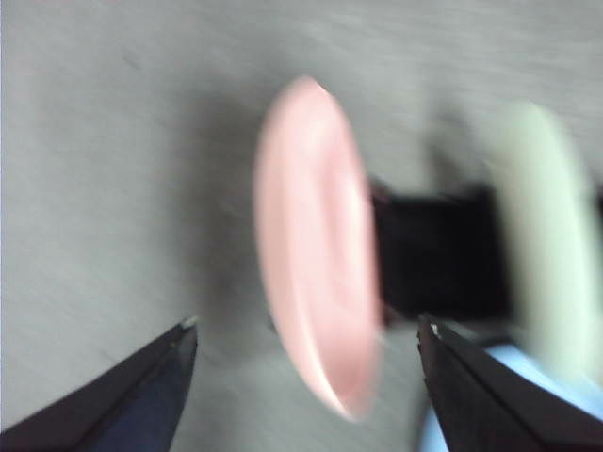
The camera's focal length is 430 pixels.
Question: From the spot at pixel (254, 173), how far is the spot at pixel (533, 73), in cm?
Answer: 33.2 cm.

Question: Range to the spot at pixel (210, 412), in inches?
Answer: 13.0 in.

